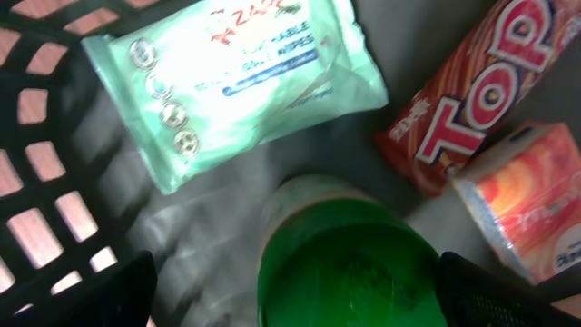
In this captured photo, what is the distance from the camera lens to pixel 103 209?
174mm

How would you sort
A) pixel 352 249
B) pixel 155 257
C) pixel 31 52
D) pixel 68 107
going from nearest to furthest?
pixel 352 249, pixel 31 52, pixel 68 107, pixel 155 257

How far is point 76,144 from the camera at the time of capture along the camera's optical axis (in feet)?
0.549

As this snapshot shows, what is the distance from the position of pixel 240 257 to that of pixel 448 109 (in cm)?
14.9

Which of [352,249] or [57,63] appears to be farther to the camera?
[57,63]

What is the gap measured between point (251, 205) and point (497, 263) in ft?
0.518

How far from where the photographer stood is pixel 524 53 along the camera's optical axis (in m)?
0.143

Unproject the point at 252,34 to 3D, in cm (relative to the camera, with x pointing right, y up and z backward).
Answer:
(-1.8, 5.9, -13.4)

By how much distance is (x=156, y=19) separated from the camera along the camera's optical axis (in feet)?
0.465

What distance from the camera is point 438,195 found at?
0.163m

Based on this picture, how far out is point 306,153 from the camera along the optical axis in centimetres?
17.3

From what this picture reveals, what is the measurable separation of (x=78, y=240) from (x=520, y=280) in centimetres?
25.9

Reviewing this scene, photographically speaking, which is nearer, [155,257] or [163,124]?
[163,124]

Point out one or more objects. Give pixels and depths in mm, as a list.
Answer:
- orange carton (531,200): 145 mm
- green-capped container (349,267): 85 mm

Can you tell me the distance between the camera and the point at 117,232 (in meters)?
0.178

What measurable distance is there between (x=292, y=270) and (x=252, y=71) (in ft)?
0.306

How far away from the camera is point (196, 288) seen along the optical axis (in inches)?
7.61

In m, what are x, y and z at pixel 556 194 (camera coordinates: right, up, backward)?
(0.131, -0.015, -0.145)
